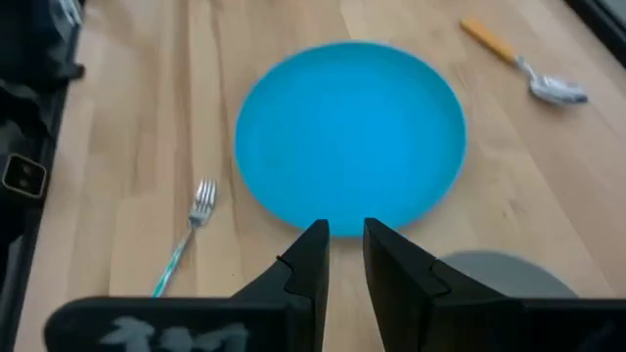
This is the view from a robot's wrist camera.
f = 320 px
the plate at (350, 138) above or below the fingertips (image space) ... above
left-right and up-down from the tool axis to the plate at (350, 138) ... right 29 mm and down 28 mm
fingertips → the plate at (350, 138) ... 254 mm
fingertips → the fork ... 264 mm
